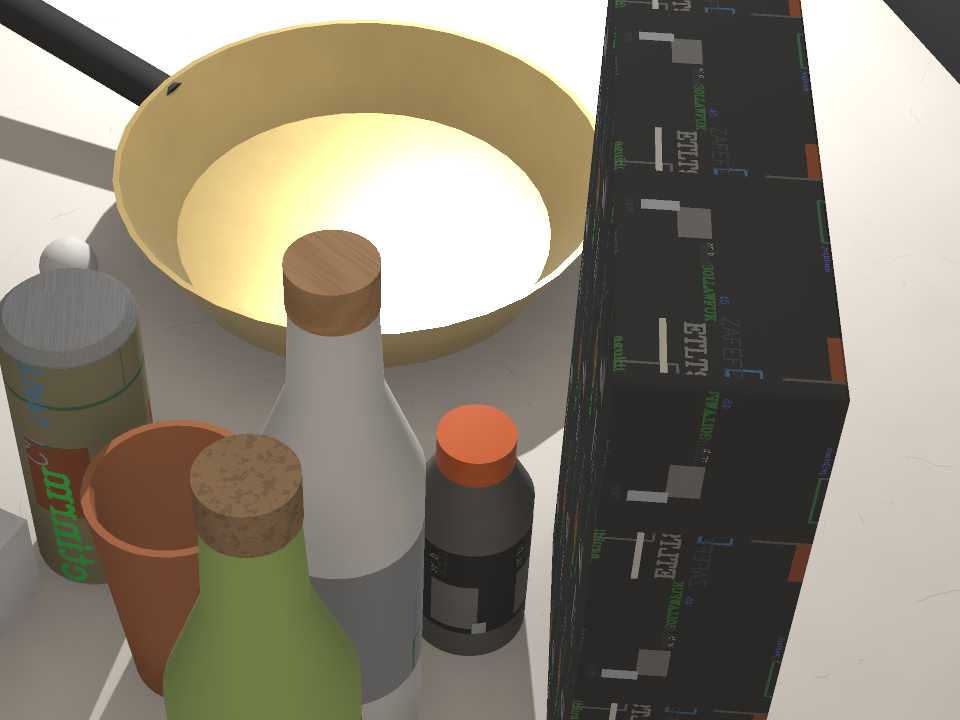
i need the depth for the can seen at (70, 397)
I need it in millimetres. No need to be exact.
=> 667
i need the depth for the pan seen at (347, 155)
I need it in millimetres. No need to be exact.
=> 948
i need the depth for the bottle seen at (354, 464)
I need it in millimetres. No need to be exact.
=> 585
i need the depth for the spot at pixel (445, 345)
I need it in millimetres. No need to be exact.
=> 833
